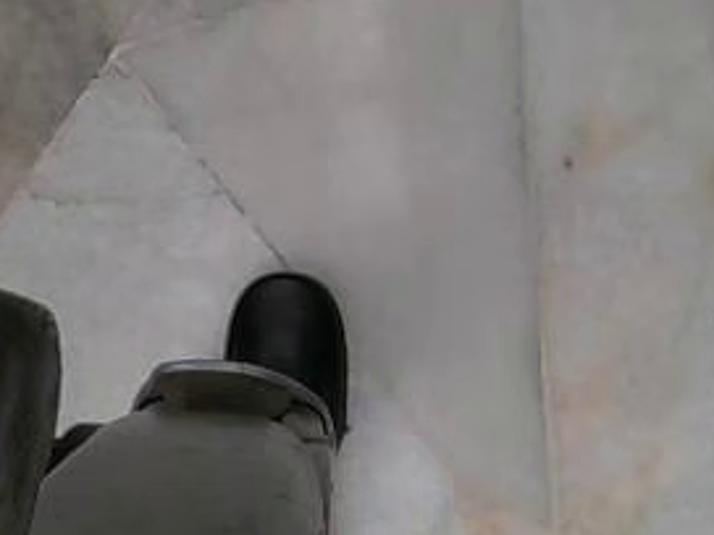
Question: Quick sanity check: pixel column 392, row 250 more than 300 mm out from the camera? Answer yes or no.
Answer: Yes

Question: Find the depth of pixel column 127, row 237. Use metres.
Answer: It's about 0.625 m away.

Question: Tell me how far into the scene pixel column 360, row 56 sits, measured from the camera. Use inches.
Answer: It's roughly 24.3 in from the lens.

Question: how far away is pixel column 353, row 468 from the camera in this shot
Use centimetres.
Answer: 63.0 cm or so.

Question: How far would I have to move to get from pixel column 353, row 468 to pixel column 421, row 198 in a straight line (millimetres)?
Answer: Roughly 163 mm.

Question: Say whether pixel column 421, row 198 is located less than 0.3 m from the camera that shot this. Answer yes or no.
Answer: No

